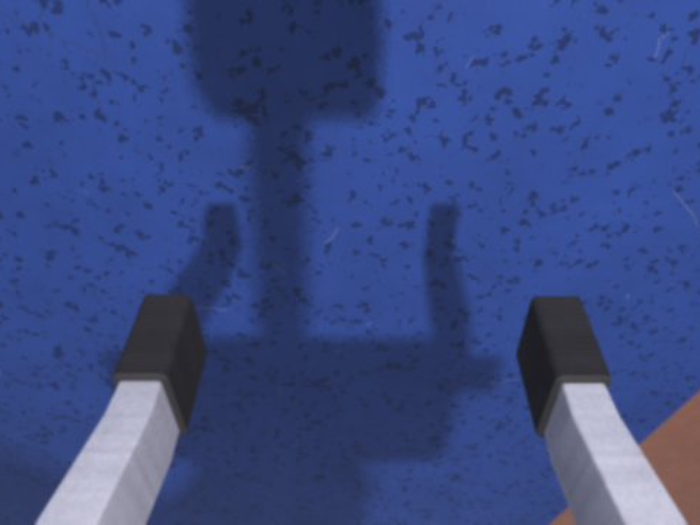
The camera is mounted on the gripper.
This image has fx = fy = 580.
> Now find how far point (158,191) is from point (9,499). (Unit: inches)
12.9 inches
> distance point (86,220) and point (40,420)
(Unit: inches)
6.8 inches
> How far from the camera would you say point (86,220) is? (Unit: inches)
9.4 inches
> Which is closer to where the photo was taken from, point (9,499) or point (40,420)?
Point (40,420)
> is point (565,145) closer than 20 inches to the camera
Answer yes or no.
Yes
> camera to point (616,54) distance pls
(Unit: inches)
7.4 inches
